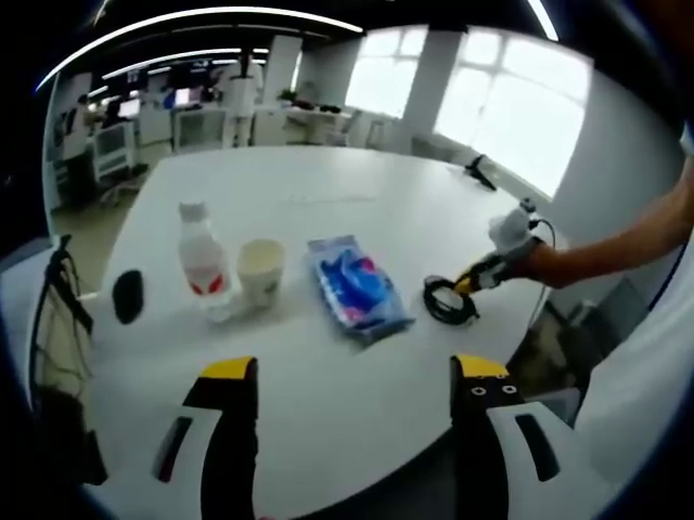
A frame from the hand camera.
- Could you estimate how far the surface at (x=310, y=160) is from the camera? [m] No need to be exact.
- approx. 0.87 m
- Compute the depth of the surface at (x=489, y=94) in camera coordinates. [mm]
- approx. 1827 mm
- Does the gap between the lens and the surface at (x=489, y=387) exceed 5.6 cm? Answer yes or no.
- yes
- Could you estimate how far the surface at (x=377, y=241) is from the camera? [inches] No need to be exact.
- approx. 20 in
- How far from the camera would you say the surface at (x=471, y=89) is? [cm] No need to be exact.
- approx. 198 cm
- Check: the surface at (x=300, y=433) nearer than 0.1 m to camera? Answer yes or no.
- no
